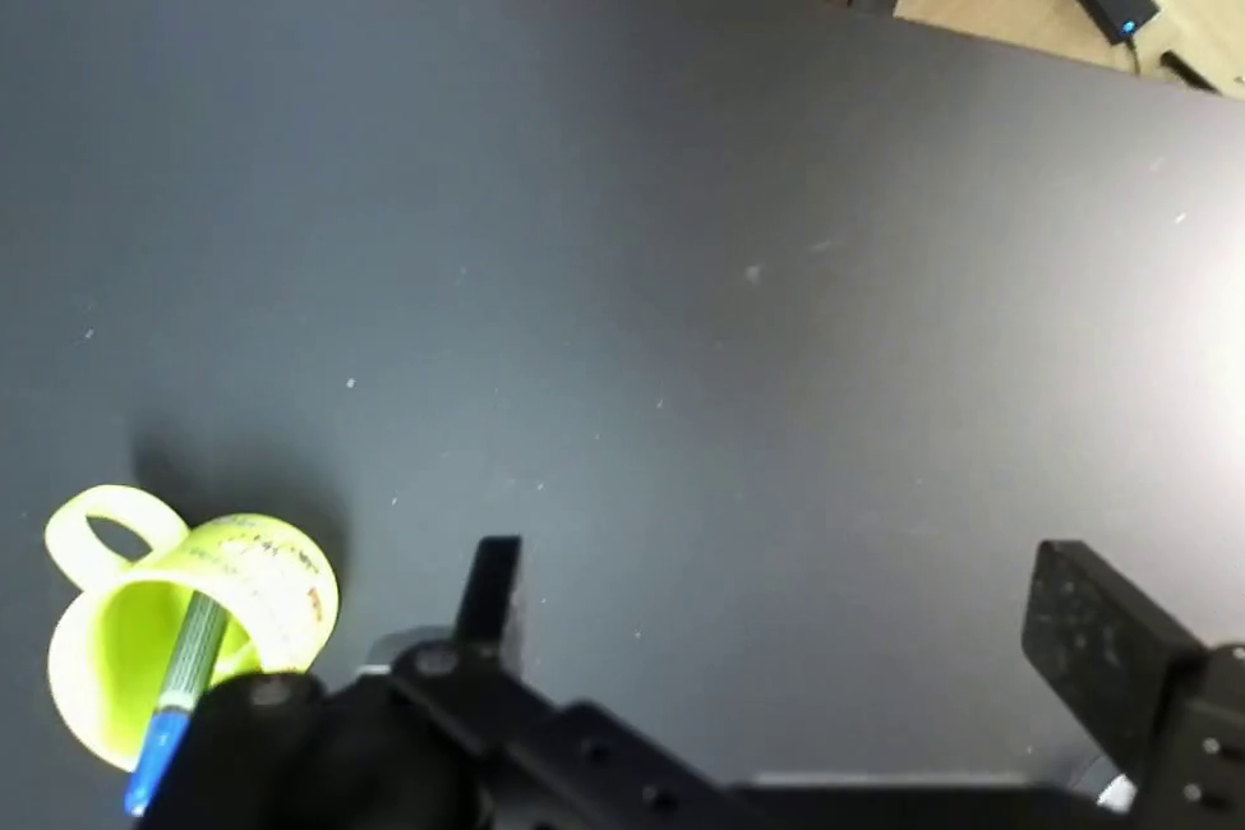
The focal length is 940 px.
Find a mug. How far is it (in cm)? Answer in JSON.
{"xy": [257, 580], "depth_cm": 38.2}
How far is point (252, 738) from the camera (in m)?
0.10
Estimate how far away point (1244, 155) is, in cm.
42.4
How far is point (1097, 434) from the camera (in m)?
0.45
